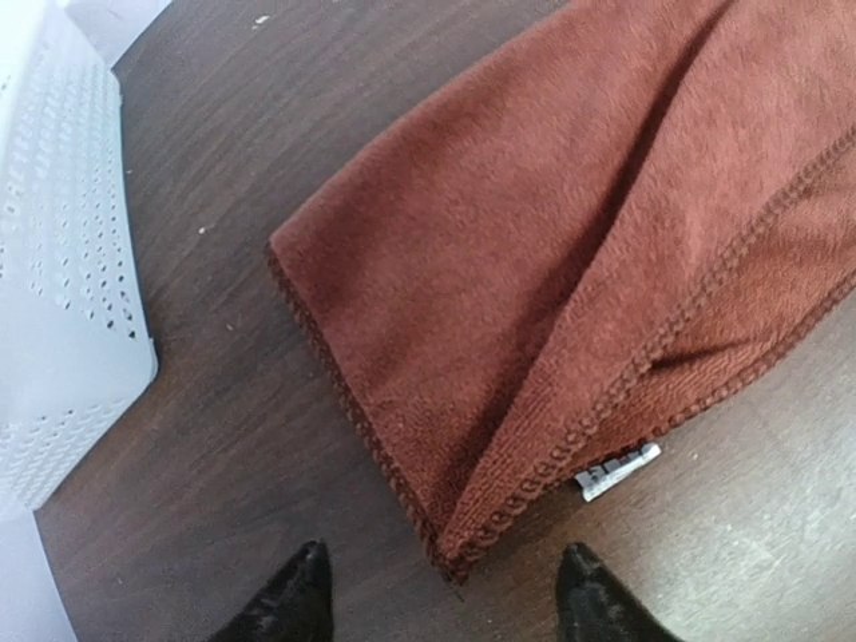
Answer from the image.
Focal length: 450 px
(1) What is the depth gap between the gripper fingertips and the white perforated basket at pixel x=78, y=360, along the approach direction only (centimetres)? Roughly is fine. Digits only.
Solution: 5
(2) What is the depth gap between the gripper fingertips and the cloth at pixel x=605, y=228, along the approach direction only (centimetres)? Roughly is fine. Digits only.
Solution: 6
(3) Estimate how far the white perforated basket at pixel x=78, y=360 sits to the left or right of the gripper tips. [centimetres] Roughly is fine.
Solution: left: 14
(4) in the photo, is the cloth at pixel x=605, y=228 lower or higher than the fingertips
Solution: higher
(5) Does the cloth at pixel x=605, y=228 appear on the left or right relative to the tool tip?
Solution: right
